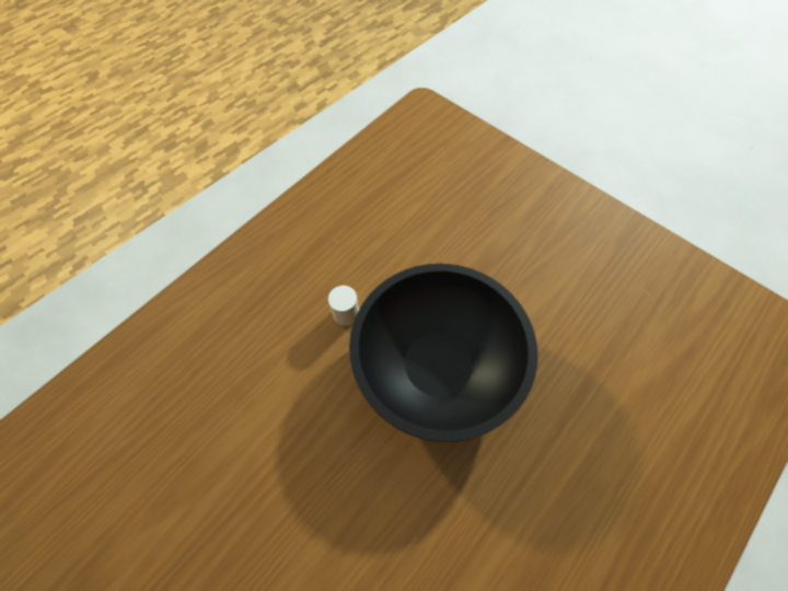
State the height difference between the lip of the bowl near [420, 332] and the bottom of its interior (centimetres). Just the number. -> 3.1
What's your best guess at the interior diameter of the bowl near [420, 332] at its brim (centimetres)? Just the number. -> 8.6
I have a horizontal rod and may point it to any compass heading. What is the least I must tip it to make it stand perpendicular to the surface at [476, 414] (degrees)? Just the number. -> 40
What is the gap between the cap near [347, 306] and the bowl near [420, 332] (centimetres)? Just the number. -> 0.9
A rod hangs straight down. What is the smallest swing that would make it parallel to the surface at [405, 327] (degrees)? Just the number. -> 55
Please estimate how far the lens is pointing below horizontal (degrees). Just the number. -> 63
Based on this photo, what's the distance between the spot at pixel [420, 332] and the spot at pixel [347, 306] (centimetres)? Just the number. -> 4.6
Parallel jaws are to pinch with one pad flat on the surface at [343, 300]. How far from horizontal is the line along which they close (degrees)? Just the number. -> 90
